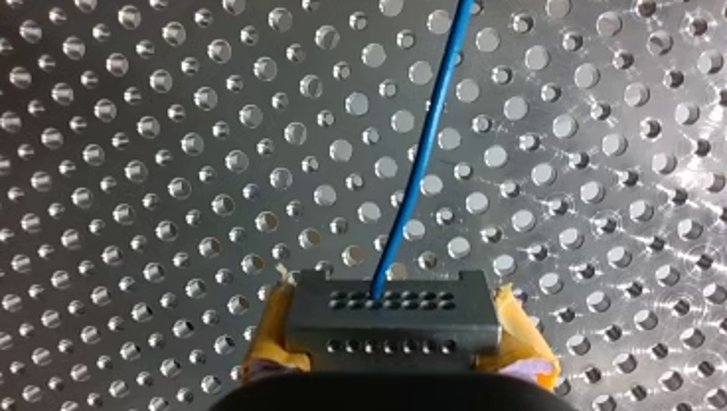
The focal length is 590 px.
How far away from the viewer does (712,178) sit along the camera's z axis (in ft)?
0.743

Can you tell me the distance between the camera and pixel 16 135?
0.266 m

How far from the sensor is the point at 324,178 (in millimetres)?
249

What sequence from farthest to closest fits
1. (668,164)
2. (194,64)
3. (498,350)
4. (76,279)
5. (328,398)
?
(76,279), (194,64), (668,164), (498,350), (328,398)

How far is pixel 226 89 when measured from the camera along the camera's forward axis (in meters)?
0.249

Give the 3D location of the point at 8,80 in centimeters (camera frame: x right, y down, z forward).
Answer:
(-15.2, -5.4, 26.3)

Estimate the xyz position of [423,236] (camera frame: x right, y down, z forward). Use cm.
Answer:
(2.5, 1.3, 24.6)

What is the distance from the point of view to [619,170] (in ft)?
0.759

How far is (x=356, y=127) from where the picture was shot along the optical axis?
24.4 cm

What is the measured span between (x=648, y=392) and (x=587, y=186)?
91 mm

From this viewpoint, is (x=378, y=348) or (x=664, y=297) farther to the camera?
(x=664, y=297)

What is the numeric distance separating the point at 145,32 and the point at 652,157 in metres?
0.209

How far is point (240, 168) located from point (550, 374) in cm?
17.1

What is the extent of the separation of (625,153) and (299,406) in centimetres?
19.5

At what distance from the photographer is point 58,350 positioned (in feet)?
0.917

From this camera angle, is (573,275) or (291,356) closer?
(291,356)

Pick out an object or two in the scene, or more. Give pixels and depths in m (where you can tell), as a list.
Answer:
- blue cable (427, 139)
- dark connector (394, 317): 0.121 m

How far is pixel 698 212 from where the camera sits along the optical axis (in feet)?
0.752
